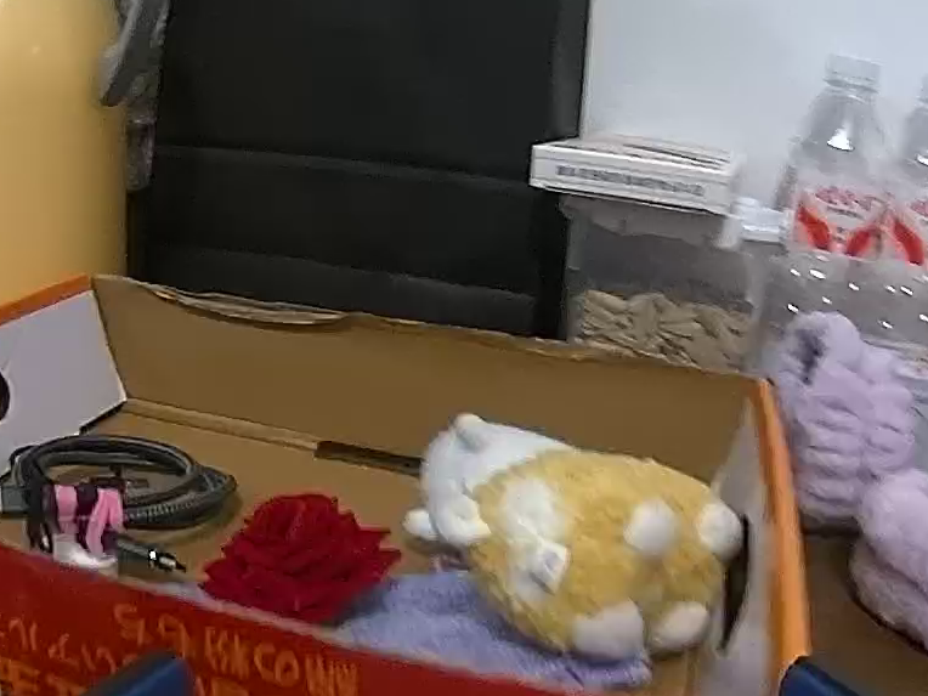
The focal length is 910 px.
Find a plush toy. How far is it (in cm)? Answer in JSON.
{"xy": [605, 555], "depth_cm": 23.4}
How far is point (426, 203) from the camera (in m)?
0.490
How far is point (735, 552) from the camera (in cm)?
27.7
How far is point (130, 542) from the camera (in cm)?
30.5
